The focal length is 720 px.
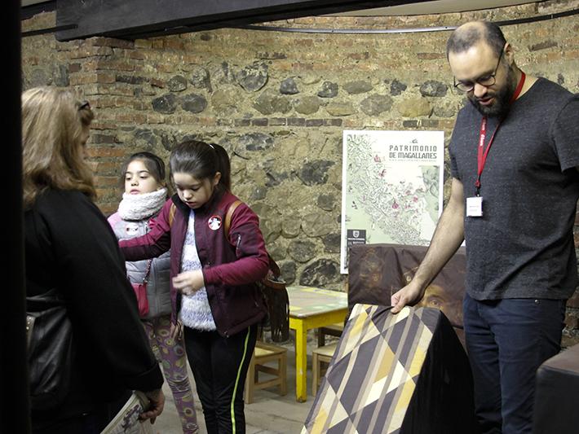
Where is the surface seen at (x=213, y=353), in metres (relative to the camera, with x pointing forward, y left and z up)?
(2.73, 0.29, -0.52)

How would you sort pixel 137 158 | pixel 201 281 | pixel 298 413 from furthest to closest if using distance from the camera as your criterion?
pixel 298 413 → pixel 137 158 → pixel 201 281

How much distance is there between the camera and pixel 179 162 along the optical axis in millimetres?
2754

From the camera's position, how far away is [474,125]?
223 cm

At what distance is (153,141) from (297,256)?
1.40m

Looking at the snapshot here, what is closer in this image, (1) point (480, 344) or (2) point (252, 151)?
(1) point (480, 344)

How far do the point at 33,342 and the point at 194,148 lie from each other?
4.50 ft

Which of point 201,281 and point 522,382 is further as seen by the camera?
point 201,281

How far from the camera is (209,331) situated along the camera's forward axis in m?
2.74

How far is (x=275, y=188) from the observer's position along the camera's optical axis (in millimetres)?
5547

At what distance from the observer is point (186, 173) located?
108 inches

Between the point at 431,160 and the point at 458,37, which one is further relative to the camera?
the point at 431,160

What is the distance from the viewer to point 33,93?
1611 millimetres

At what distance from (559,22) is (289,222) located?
2.36 m

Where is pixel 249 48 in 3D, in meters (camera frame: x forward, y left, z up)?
(5.43, 0.30, 1.27)

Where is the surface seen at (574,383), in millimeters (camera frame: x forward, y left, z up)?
(1452, -572, -334)

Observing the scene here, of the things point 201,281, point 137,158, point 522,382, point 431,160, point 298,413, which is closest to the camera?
point 522,382

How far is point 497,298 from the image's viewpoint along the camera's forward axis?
211cm

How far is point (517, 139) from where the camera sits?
208 cm

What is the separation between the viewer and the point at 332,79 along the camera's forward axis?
216 inches

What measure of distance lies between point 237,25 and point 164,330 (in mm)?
2167

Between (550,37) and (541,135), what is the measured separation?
9.57ft

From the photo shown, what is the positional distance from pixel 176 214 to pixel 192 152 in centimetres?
26
